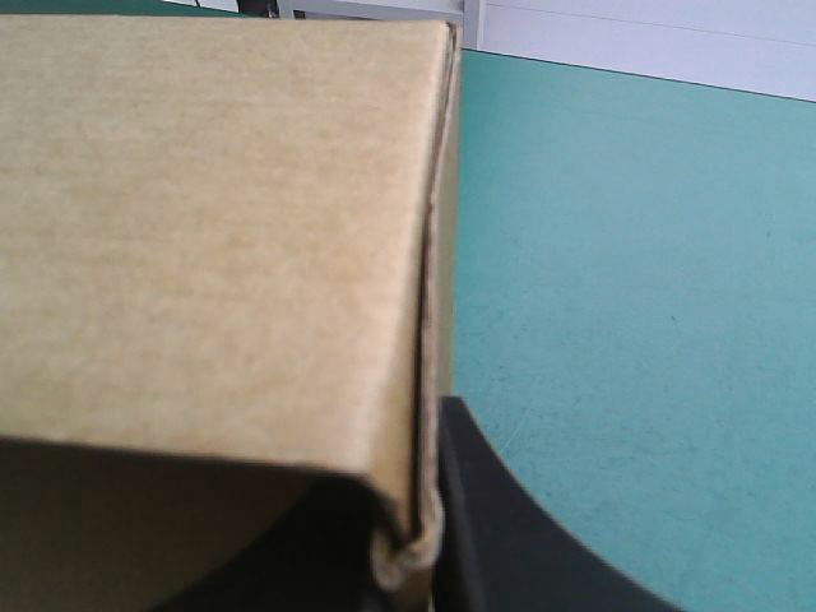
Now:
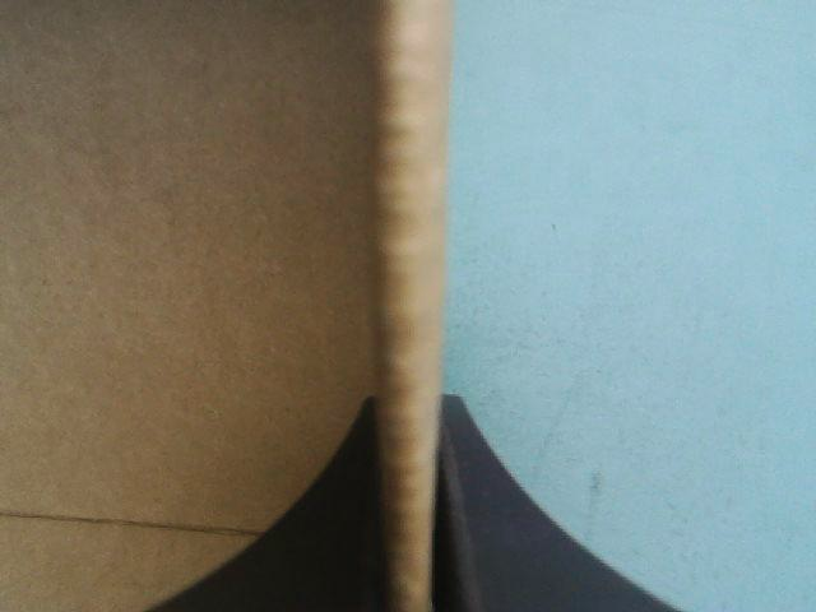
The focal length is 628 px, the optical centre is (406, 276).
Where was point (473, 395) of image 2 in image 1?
[576, 505]
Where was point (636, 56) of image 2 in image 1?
[750, 172]
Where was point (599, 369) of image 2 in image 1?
[750, 491]
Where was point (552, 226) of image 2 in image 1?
[671, 317]
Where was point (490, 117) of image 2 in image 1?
[591, 208]
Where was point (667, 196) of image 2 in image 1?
[808, 302]
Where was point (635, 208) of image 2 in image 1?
[771, 309]
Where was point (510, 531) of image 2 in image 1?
on the gripper
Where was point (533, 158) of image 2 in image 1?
[642, 249]
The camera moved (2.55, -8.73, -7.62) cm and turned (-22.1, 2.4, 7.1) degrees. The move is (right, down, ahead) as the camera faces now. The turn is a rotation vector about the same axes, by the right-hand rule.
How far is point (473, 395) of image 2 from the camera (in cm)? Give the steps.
In image 1: (576, 505)
Lens distortion: small
With the camera's turn undone = (576, 505) rotated by (22.1, -2.4, -7.1) degrees = (550, 234)
Parallax in y = 234 − 395 = -161 px
Pixels from centre = 234 − 276 = -42 px
Depth = (focal length × move down − pixels from centre × move ahead) ÷ parallax = (628 × (-8.73) − (-42) × (-7.62)) ÷ (-161) = (-5482.44 − 320.04) ÷ (-161) = -5802.48 ÷ (-161) = 36.0 cm
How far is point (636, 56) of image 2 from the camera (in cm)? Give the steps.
In image 1: (750, 172)
Lens distortion: small
With the camera's turn undone = (750, 172) rotated by (22.1, -2.4, -7.1) degrees = (737, -152)
Parallax in y = -152 − 56 = -208 px
Pixels from centre = -152 − 276 = -428 px
Depth = (focal length × move down − pixels from centre × move ahead) ÷ parallax = (628 × (-8.73) − (-428) × (-7.62)) ÷ (-208) = (-5482.44 − 3261.36) ÷ (-208) = -8743.8 ÷ (-208) = 42.0 cm
